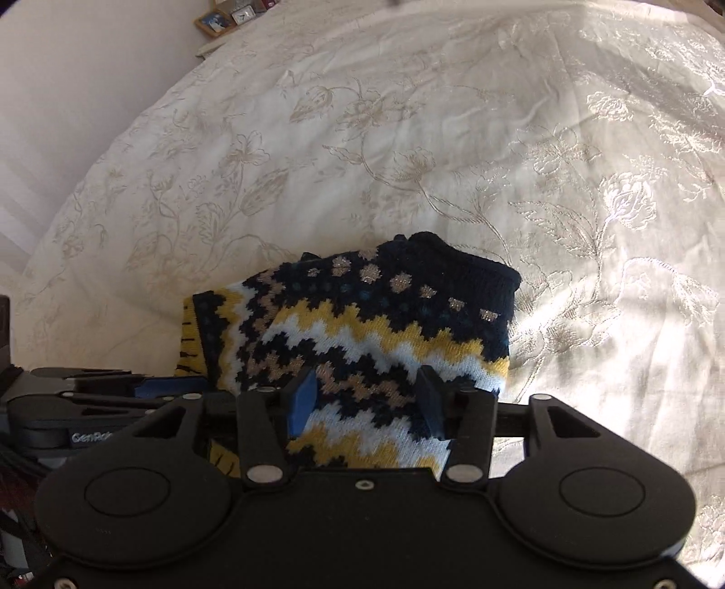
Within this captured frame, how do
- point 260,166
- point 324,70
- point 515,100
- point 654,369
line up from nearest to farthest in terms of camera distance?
point 654,369 < point 515,100 < point 260,166 < point 324,70

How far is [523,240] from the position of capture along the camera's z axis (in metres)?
0.203

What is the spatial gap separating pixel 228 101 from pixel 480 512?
595 millimetres

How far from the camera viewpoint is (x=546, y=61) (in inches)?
10.79

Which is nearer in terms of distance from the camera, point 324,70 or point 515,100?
point 515,100

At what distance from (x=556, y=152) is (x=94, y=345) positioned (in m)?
0.482

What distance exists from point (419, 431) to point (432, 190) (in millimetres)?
175

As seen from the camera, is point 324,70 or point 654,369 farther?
point 324,70

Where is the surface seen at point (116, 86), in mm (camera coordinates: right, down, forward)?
(-1104, -940, 940)

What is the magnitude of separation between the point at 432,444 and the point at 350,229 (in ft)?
0.547

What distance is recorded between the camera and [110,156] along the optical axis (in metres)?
0.494

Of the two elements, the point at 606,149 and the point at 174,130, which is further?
the point at 174,130

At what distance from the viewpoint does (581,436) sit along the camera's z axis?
69 millimetres

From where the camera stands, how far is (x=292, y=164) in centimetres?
30.8

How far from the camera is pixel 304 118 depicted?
1.090ft

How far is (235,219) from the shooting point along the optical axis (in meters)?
0.300

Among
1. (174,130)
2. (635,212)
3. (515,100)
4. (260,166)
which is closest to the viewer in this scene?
(635,212)

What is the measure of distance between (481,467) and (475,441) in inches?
0.40

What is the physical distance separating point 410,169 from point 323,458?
0.221 m

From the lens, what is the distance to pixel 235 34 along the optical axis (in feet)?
2.360

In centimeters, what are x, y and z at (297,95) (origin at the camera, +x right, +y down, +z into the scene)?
(-8.6, -25.0, 35.3)

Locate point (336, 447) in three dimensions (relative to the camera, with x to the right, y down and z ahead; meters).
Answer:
(-0.014, 0.068, 0.146)

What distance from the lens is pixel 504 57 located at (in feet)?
0.968
